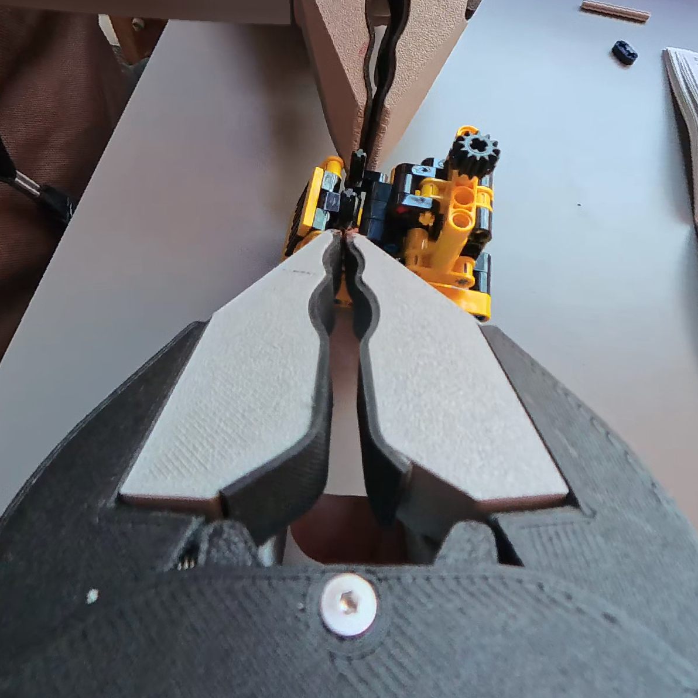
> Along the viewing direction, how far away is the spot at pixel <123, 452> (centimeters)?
Approx. 7.3 centimeters
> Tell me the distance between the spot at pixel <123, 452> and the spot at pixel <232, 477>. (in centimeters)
Approx. 1.7 centimeters
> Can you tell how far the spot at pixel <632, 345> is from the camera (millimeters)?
Approx. 189 millimeters
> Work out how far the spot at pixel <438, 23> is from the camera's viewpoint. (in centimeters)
Approx. 14.6 centimeters
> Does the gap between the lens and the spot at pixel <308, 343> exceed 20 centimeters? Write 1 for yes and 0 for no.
0
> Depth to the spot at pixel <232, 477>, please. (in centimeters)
Approx. 6.9 centimeters
